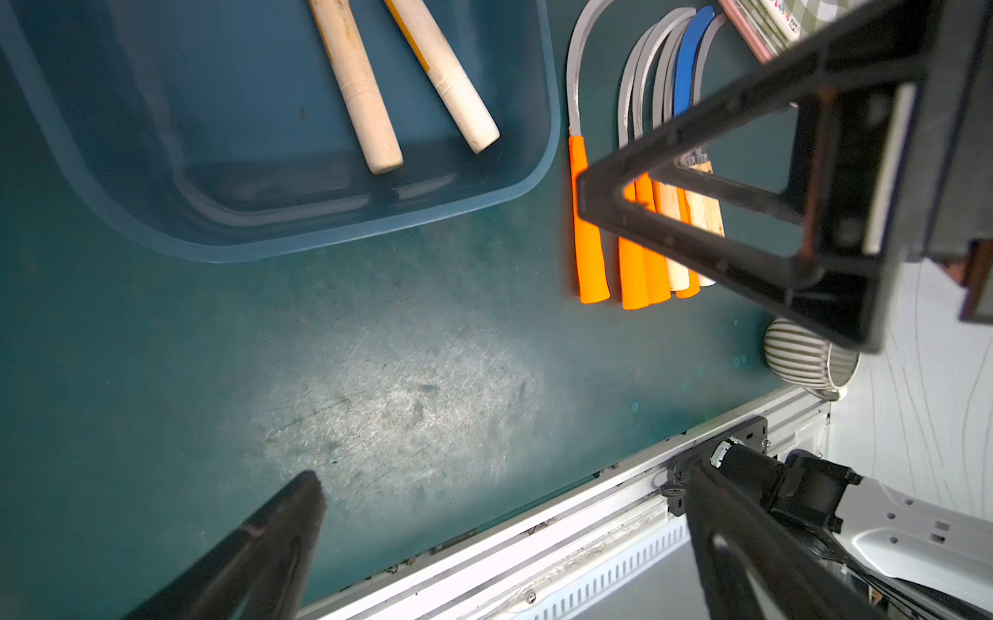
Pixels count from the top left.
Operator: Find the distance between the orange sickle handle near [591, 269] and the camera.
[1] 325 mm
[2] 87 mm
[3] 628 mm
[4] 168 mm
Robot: 1
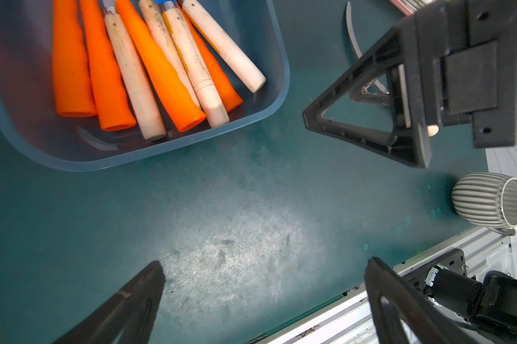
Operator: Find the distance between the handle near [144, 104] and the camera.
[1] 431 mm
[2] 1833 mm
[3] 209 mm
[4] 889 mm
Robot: 3
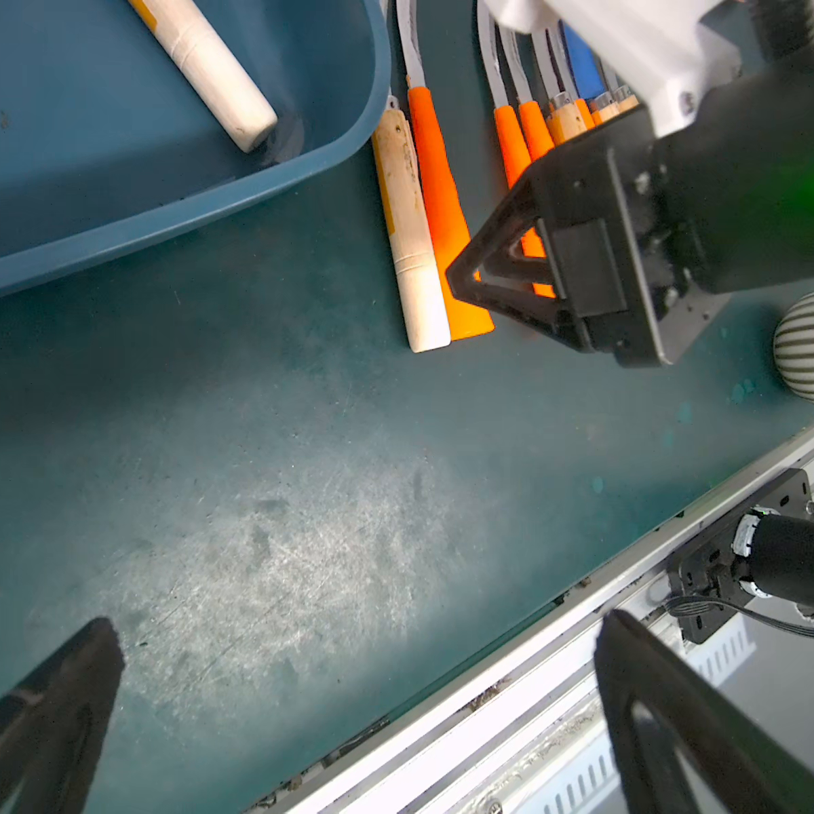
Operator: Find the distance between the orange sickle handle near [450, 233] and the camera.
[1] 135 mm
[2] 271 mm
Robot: 2
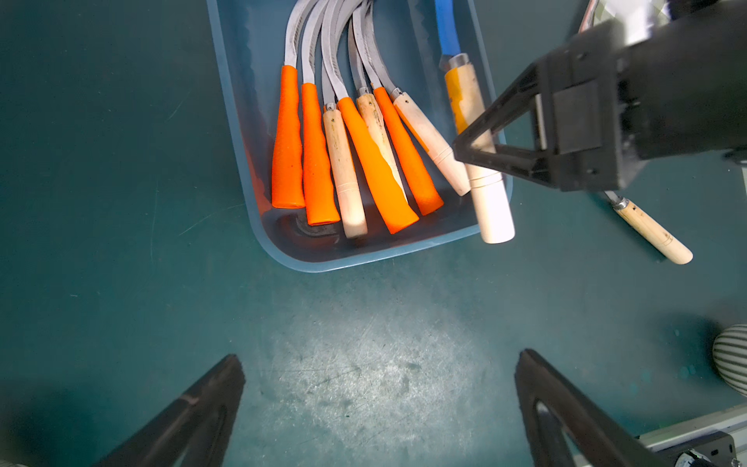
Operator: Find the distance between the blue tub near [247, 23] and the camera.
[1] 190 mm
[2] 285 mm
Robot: 2
